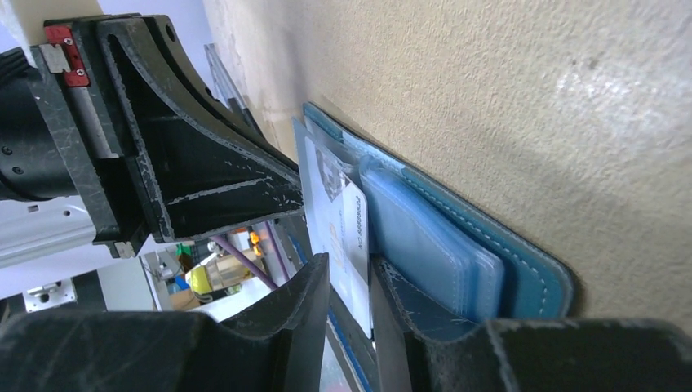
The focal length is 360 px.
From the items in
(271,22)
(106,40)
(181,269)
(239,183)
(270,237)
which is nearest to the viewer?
(106,40)

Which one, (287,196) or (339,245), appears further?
(287,196)

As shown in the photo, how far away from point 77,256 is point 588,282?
1.07m

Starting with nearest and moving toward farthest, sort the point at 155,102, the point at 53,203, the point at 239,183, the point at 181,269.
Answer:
the point at 155,102 < the point at 239,183 < the point at 53,203 < the point at 181,269

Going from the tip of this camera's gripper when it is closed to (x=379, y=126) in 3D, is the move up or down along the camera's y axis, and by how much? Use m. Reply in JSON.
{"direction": "up", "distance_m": 0.052}

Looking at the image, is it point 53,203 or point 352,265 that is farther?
point 53,203

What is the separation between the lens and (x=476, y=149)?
0.266 ft

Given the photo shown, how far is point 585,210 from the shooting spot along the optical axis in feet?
0.20

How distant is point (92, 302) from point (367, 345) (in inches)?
47.17

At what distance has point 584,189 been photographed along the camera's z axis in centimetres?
6.0

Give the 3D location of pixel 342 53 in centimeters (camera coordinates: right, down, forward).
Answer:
(-0.4, -5.5, 13.2)

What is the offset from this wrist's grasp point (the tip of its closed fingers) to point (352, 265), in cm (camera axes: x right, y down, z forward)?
(0.2, 0.2, 0.5)

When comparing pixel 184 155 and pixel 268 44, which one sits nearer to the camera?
pixel 184 155

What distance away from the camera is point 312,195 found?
0.17 m

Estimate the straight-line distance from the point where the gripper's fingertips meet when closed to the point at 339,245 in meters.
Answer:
0.01

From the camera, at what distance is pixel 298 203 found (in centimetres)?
19.4

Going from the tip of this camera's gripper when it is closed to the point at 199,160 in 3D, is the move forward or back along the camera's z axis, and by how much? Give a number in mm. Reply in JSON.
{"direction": "forward", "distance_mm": 23}

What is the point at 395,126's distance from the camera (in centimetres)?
11.2

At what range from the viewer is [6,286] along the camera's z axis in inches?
34.80

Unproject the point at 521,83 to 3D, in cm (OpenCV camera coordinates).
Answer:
(3.1, -2.2, 6.5)

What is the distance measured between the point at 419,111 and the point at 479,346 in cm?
7.6

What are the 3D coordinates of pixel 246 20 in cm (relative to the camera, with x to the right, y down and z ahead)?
(-8.2, -13.9, 27.1)

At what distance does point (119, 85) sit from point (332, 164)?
8.8 cm

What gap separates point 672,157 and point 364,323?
0.13 m

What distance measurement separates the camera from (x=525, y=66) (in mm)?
63

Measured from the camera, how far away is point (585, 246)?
0.06 meters
